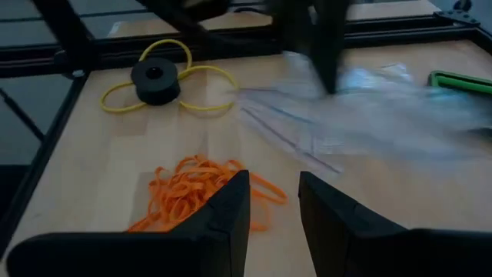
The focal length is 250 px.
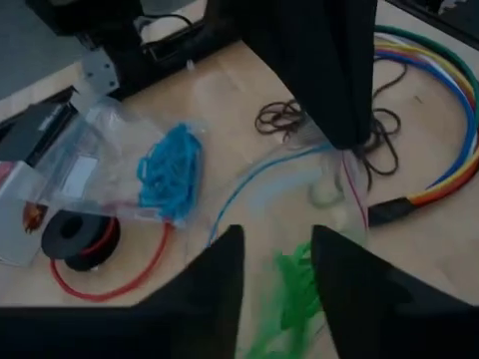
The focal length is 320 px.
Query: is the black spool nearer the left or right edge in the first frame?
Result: left
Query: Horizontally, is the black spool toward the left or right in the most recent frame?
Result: left
